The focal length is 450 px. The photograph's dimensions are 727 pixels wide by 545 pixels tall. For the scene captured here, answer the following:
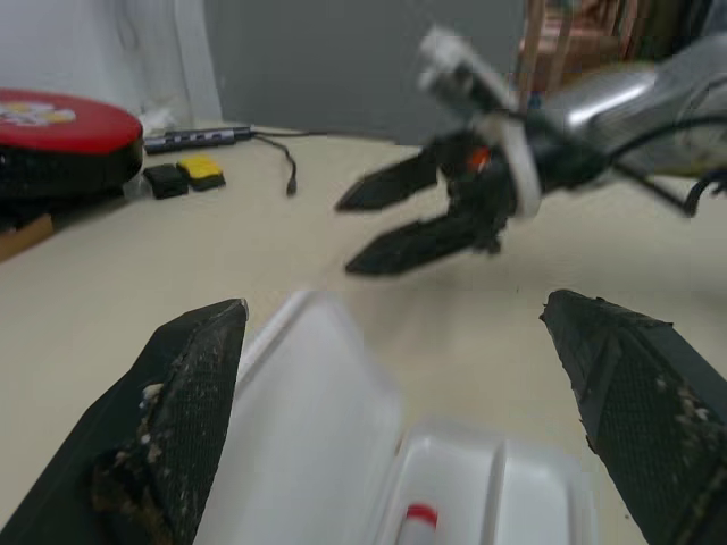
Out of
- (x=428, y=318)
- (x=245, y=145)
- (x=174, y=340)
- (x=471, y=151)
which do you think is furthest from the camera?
(x=245, y=145)

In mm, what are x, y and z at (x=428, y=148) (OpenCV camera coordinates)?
(41, -80, 282)

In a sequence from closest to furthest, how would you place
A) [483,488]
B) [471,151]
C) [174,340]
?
[174,340] → [483,488] → [471,151]

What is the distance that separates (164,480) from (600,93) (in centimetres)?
28.8

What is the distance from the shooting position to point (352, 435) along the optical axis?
200 mm

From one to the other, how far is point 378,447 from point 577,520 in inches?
3.67

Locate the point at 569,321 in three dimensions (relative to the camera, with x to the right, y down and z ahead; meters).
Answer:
(0.043, 0.010, 0.094)

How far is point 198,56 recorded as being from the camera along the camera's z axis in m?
0.830

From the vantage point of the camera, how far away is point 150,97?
66.7 centimetres

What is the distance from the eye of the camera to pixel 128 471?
0.184ft

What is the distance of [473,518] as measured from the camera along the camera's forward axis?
0.196m

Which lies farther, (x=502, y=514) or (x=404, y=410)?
(x=404, y=410)

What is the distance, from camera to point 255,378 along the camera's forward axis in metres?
0.163

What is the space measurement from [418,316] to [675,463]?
25.6 cm

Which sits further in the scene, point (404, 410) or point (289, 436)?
point (404, 410)

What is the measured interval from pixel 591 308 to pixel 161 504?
80mm

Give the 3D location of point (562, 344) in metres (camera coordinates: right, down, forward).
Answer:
(0.043, 0.015, 0.097)

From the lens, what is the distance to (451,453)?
0.224 m

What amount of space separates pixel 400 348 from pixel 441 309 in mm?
51

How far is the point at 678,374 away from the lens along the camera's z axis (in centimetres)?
6.4

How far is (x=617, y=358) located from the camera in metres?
0.077

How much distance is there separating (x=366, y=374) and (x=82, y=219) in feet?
1.287

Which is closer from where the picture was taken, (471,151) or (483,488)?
(483,488)
